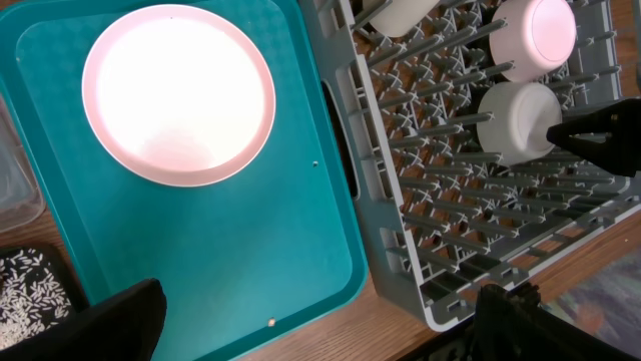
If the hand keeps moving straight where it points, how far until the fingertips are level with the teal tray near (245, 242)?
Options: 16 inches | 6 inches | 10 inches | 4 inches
10 inches
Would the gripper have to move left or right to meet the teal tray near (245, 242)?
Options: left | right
left
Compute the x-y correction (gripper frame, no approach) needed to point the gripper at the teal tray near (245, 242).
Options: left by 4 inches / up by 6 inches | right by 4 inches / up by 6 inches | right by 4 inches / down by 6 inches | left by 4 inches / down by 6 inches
left by 4 inches / down by 6 inches
